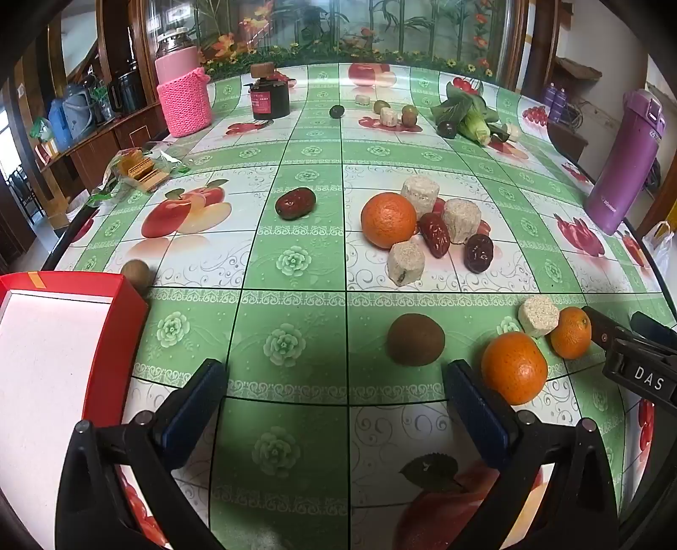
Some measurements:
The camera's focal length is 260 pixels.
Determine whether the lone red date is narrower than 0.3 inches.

no

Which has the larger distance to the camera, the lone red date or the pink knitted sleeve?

pink knitted sleeve

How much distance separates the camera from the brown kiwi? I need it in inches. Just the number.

4.0

